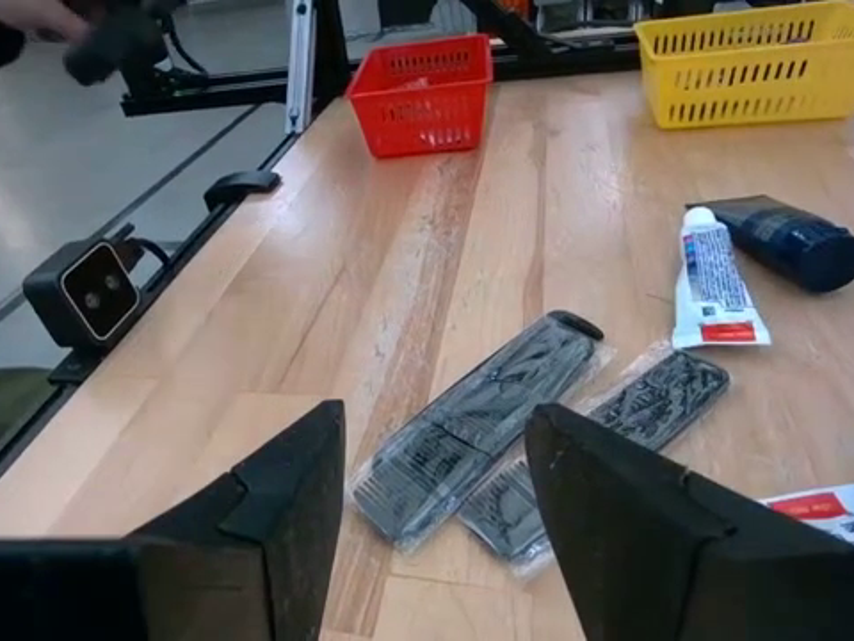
Should you shift left or right to be lined up with the dark little bottle?
Answer: Right
Left or right: which way must the jaws travel to line up with the whitish tube?
Answer: Right
Estimate how far from the lens the whitish tube is.
Answer: About 26.7 cm
In this picture, how far from the camera is the dark little bottle?
Answer: About 26.9 cm
